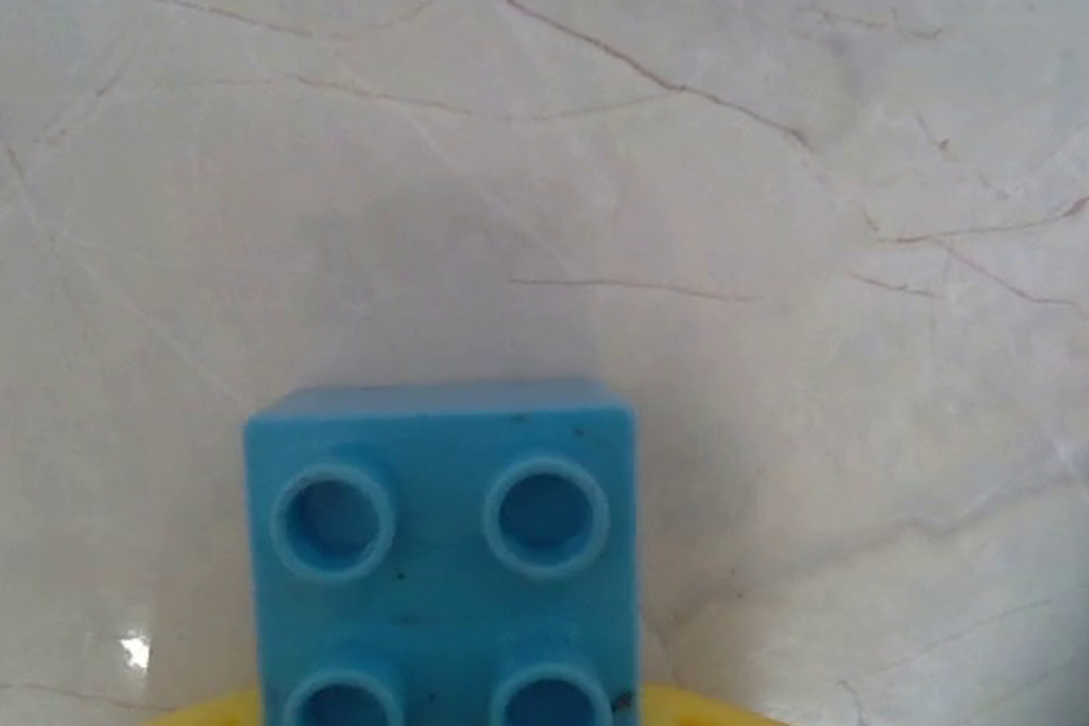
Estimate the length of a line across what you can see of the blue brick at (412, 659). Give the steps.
Physical size ≈ 3.1 cm
Opposite edges: (260, 663), (634, 655)
Apparent size = √((634 - 260)² + (663 - 655)²) = 374 px
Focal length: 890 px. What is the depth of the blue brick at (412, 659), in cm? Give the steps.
Depth = focal length · physical size / apparent size = 890 · 3.1 / 374 = 7.4 cm
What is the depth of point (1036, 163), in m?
0.087
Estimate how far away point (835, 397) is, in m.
0.090
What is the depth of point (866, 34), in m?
0.085
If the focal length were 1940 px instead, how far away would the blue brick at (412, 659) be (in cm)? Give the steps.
Depth = focal length · physical size / apparent size = 1940 · 3.1 / 374 = 16.1 cm
